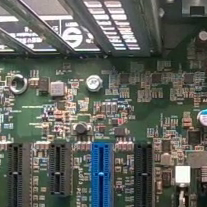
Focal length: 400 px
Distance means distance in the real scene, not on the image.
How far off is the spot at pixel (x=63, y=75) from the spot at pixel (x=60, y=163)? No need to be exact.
0.04 metres

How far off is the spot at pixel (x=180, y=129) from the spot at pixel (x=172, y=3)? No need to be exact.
0.06 metres

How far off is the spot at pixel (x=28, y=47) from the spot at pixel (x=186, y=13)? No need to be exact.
0.08 metres

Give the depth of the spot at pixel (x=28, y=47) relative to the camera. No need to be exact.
0.19 metres

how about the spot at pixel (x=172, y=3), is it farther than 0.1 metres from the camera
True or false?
true

